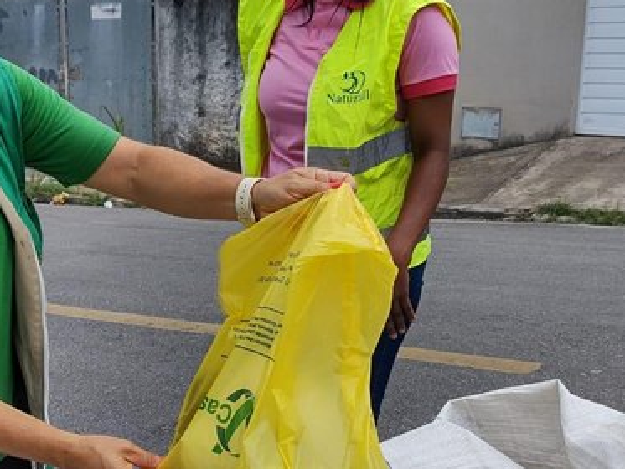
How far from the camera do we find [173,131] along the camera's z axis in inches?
463

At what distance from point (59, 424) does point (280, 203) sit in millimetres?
2328

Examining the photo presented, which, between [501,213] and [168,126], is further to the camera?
[168,126]

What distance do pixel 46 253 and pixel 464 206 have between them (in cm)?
371

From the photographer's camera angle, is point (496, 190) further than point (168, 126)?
No

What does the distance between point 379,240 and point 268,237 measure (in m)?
0.19

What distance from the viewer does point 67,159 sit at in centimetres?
174

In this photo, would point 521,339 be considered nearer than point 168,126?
Yes

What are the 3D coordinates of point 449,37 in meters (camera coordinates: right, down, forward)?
(0.28, -0.40, 1.98)

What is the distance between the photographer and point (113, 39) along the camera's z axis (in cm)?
1182

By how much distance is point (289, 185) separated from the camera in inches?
64.7

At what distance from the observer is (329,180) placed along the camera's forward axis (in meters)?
1.61

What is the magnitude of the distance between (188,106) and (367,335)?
10355mm

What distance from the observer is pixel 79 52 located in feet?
39.6

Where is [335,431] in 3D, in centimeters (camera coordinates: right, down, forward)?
(3, 28, 141)

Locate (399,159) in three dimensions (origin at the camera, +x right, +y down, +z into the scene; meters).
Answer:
(0.18, -0.16, 2.06)

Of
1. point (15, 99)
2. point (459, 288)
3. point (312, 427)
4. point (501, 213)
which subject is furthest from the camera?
point (501, 213)

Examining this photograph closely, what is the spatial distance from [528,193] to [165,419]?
5.85 m

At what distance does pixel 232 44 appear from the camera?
11.1 meters

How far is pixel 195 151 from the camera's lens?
38.3ft

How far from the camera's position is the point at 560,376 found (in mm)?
4045

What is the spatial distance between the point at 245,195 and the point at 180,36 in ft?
33.0

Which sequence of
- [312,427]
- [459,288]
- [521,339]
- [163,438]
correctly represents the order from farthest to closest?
[459,288], [521,339], [163,438], [312,427]
